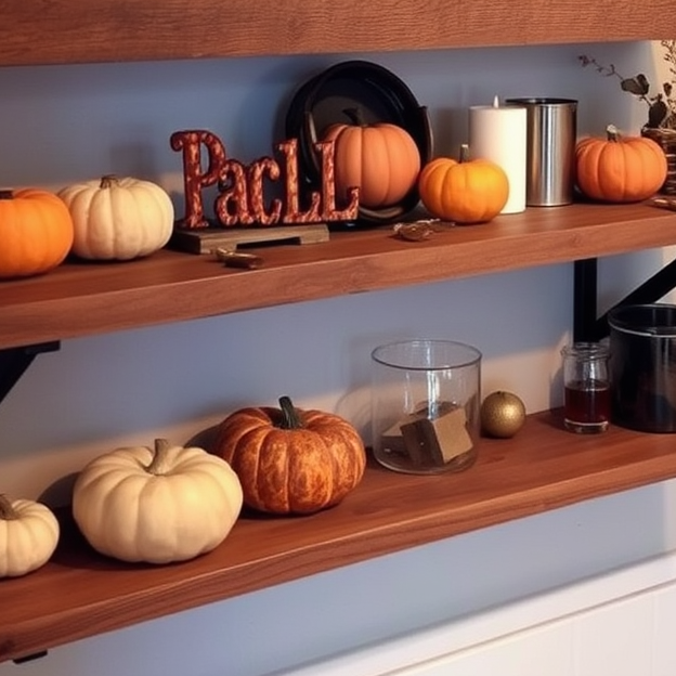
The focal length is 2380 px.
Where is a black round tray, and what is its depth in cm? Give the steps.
Pixel: (371, 111)
Opposite edges: (321, 70), (418, 203)
Apparent size = sqrt((418 - 321)^2 + (203 - 70)^2) = 165 px
Real size ≈ 14.0 cm
Distance from the camera = focal length * real size / apparent size = 2380 * 14.0 / 165 = 201.9 cm
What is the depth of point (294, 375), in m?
2.06
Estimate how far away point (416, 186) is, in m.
2.01
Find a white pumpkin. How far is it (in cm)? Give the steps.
Pixel: (157, 503)
Opposite edges: (72, 506), (242, 498)
Apparent size = sqrt((242 - 72)^2 + (506 - 498)^2) = 170 px
Real size ≈ 13.1 cm
Distance from the camera = focal length * real size / apparent size = 2380 * 13.1 / 170 = 183.4 cm
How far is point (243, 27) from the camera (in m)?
1.76
